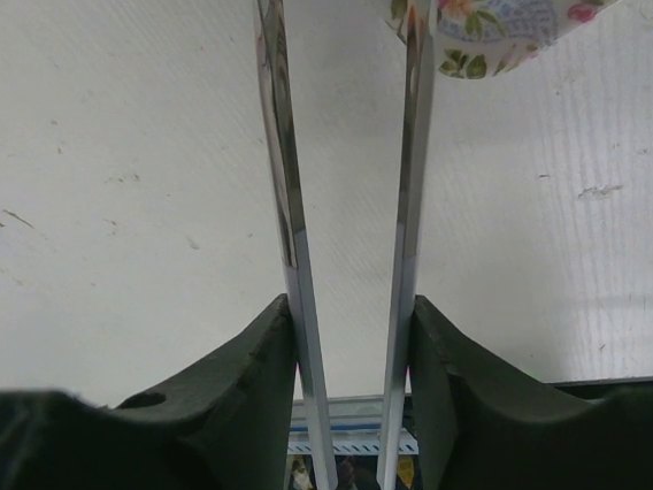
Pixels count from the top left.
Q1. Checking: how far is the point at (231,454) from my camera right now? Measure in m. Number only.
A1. 0.068

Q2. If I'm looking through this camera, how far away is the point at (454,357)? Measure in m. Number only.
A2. 0.093

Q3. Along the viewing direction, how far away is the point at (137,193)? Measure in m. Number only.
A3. 0.249

